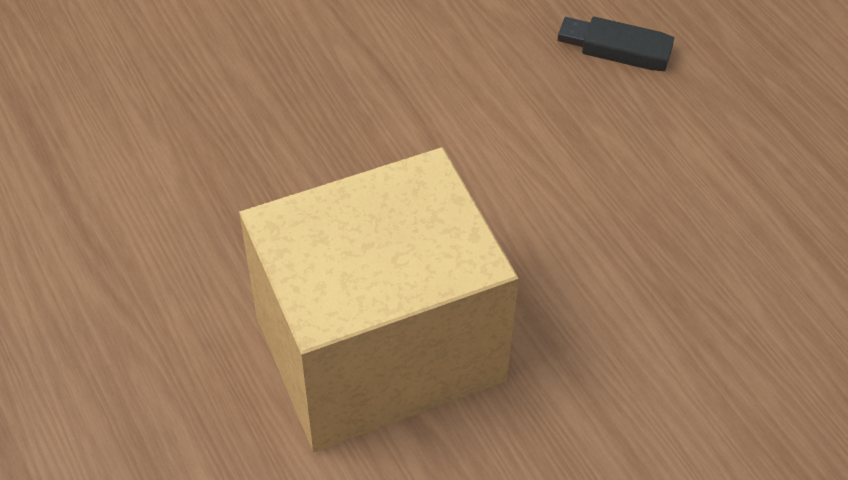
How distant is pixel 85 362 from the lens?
47.7 centimetres

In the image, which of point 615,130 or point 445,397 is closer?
point 445,397

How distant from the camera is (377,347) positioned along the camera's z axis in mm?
419

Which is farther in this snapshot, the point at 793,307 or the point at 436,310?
the point at 793,307

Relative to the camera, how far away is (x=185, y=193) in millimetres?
526

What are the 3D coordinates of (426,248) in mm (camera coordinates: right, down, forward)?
(1, 3, 428)

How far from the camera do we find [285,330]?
42.2 centimetres

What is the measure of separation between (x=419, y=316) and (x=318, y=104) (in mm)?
169

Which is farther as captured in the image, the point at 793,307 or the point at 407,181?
the point at 793,307

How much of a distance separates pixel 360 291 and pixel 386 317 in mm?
13

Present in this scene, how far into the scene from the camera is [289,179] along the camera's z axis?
53.1 centimetres

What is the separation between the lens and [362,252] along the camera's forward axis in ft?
1.401

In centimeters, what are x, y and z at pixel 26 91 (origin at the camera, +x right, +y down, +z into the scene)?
(-17.0, -6.4, 55.9)

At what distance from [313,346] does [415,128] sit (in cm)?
16.7

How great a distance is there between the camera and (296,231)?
0.432 meters

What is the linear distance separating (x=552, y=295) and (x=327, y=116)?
0.128 metres

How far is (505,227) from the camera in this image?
1.697 feet
